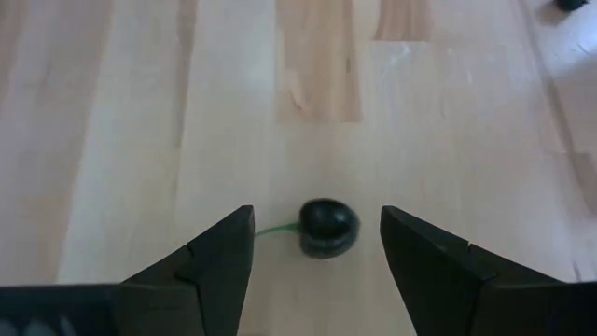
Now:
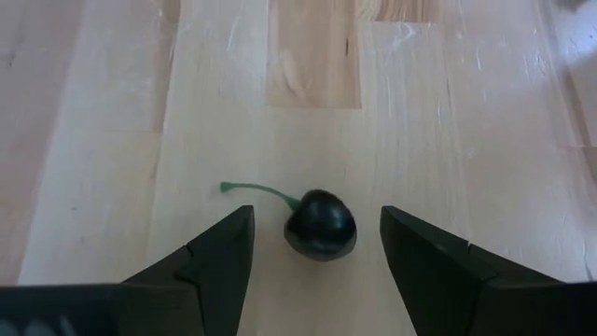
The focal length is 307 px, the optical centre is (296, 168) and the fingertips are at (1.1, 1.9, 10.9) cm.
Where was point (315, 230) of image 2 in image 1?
[320, 232]
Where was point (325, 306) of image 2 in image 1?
[329, 299]
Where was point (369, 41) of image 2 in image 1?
[368, 59]
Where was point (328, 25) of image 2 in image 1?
[330, 46]
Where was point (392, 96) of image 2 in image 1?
[390, 109]
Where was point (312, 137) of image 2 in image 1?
[318, 149]
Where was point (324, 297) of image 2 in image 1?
[328, 291]
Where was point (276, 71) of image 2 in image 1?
[283, 89]
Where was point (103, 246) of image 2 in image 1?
[132, 248]
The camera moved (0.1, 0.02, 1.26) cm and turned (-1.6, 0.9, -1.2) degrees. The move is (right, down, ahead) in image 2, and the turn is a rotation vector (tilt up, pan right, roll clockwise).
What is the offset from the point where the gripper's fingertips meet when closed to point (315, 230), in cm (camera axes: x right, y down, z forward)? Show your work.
In image 1: (320, 232)
Lens distortion: small
With the camera's turn undone = (320, 232) rotated by (1.6, -0.9, 1.2) degrees = (314, 223)
Shift in y = 223 - 230 = -7 px, too small to triangulate
Depth ≈ 11.0 cm
Right of the camera = (x - centre x) · depth / focal length = (315 - 296) · 11.0 / 307 = 0.7 cm
Down from the camera = (y - centre y) · depth / focal length = (230 - 168) · 11.0 / 307 = 2.2 cm
From the fingertips = (right, down, depth) - fingertips = (0.7, 2.2, 11.0) - (1.1, 1.9, 10.9) = (-0.4, 0.3, 0.1) cm
Would closing now pinch that exact spot? yes
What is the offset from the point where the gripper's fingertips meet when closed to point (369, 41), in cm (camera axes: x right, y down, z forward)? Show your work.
In image 1: (368, 59)
Lens distortion: small
With the camera's turn undone = (368, 59) rotated by (1.6, -0.9, 1.2) degrees = (366, 51)
Shift in y = 51 - 41 = 10 px
Pixels from centre = 51 - 168 = -117 px
Depth = (focal length · move down - pixels from centre · move ahead) / shift = (307 · 0.02 - (-117) · 1.26) / 10 = (6.14 - (-147.42)) / 10 = 153.56 / 10 = 15.4 cm
Right of the camera = (x - centre x) · depth / focal length = (369 - 296) · 15.4 / 307 = 3.7 cm
Down from the camera = (y - centre y) · depth / focal length = (41 - 168) · 15.4 / 307 = -6.4 cm
From the fingertips = (right, down, depth) - fingertips = (3.7, -6.4, 15.4) - (1.1, 1.9, 10.9) = (2.6, -8.3, 4.5) cm
Would closing now pinch that exact spot? no
